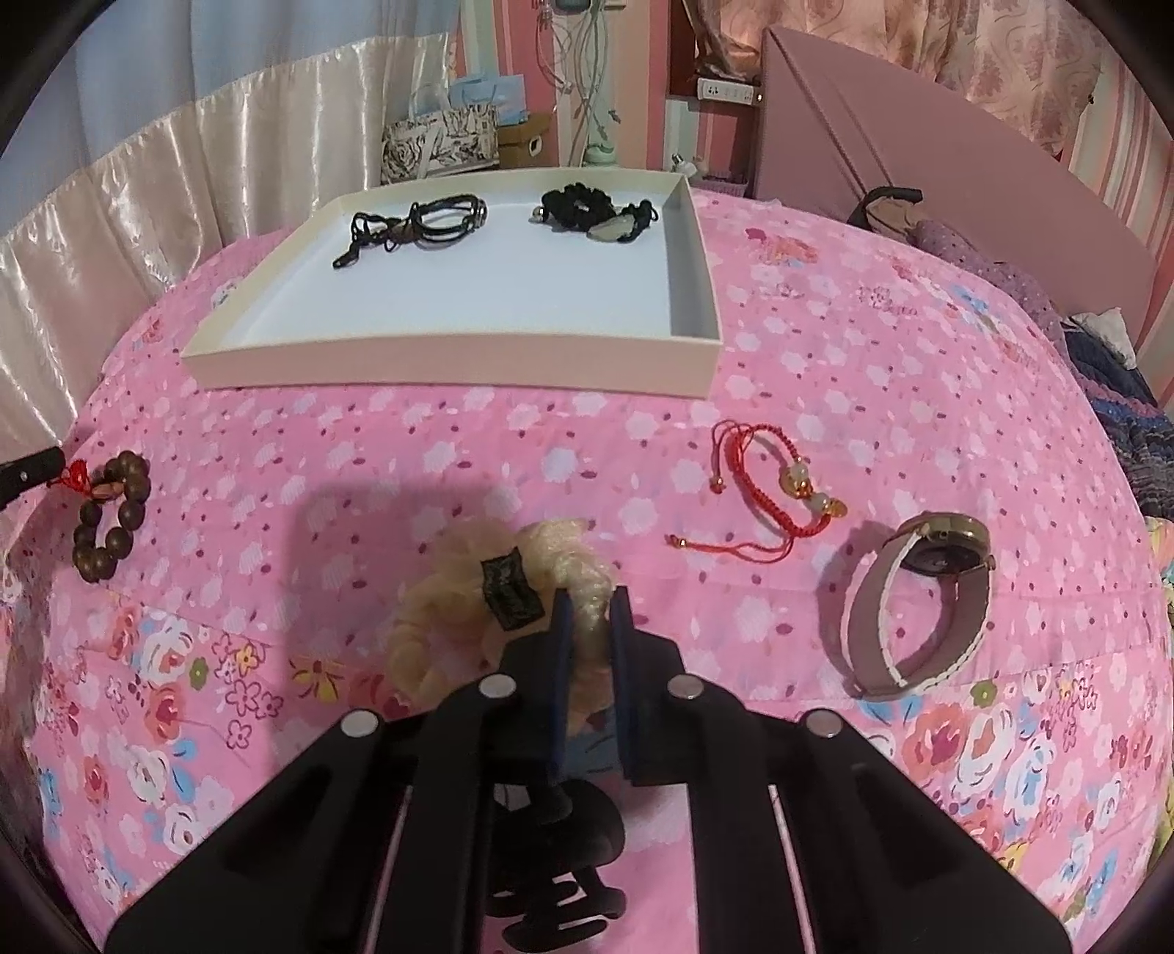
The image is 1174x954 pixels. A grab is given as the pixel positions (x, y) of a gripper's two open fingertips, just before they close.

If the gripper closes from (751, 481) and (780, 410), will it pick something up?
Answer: Yes

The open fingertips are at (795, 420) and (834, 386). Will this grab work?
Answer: No

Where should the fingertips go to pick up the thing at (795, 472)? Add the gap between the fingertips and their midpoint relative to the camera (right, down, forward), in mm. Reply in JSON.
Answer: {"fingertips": [[758, 469], [797, 437]], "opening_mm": 29, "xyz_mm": [83, -13, 184]}

